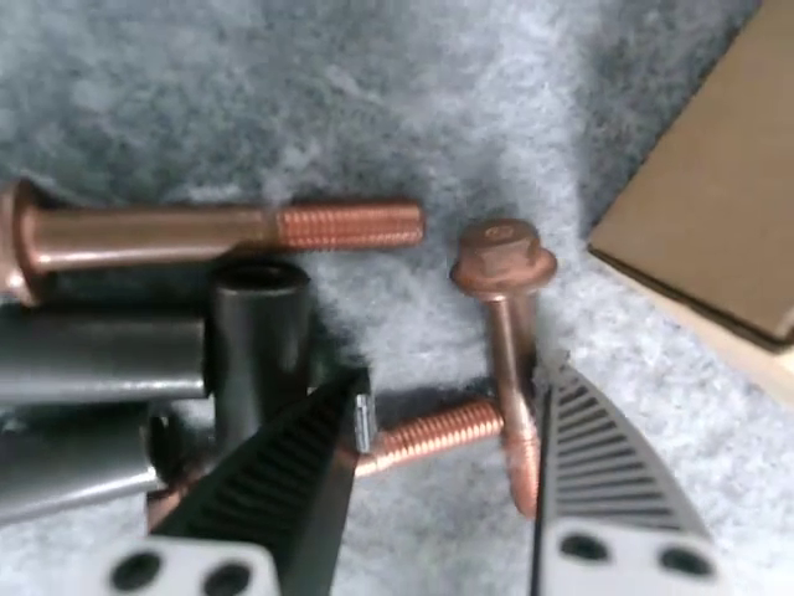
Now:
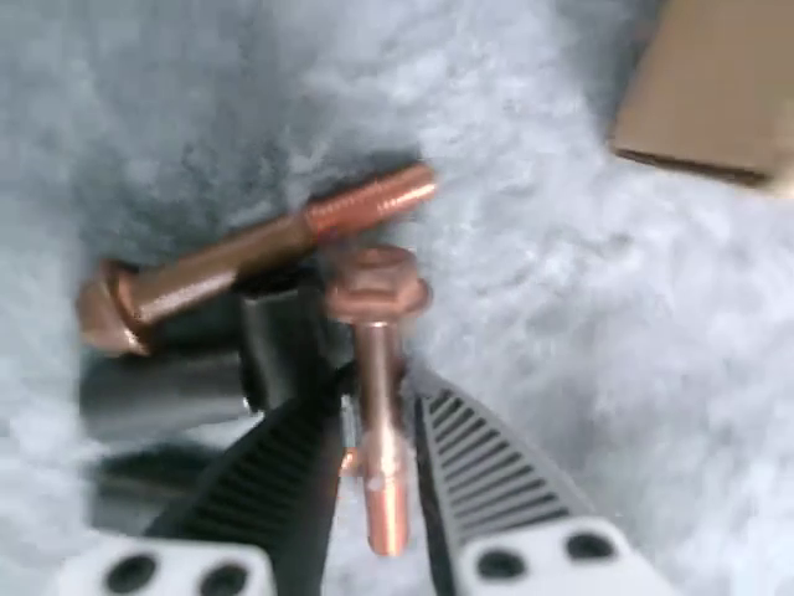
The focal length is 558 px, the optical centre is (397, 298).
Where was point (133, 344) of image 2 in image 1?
[19, 289]
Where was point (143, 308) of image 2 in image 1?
[45, 252]
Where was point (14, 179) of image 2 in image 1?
out of view
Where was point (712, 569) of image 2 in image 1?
out of view
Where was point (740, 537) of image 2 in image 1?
out of view
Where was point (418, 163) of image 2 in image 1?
[409, 200]
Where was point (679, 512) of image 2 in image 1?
out of view
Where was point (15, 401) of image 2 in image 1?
out of view
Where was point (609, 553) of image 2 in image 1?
on the gripper
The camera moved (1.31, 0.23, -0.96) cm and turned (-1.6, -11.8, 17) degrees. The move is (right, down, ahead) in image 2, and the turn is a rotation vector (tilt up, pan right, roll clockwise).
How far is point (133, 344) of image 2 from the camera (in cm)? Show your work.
Same point in image 1: (19, 289)
Lens distortion: small
Without the rotation = (19, 289) rotated by (1.6, 11.8, -17) degrees = (177, 359)
Disparity in x = 177 - 133 = 44 px
Pixels from centre = 177 - 397 = -220 px
Depth = (focal length * move right - pixels from centre * move ahead) / disparity = (558 * 1.31 - (-220) * (-0.96)) / 44 = (730.98 - 211.2) / 44 = 519.78 / 44 = 11.8 cm
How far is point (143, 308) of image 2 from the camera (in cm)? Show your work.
Same point in image 1: (45, 252)
Lens distortion: small
Without the rotation = (45, 252) rotated by (1.6, 11.8, -17) degrees = (187, 321)
Disparity in x = 187 - 143 = 44 px
Pixels from centre = 187 - 397 = -210 px
Depth = (focal length * move right - pixels from centre * move ahead) / disparity = (558 * 1.31 - (-210) * (-0.96)) / 44 = (730.98 - 201.6) / 44 = 529.38 / 44 = 12.0 cm
